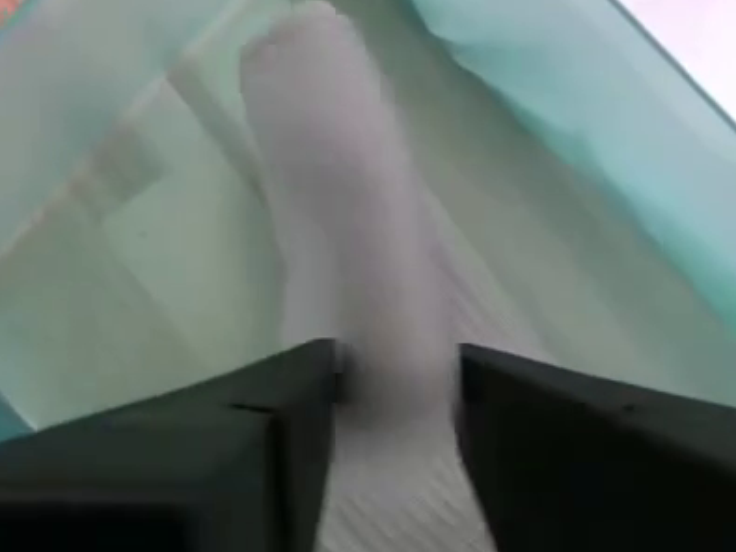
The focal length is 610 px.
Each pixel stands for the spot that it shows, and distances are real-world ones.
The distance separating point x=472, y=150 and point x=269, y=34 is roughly 70 millimeters.
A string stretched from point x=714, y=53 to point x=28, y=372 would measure 224 millimeters.
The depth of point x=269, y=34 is 175 millimeters.
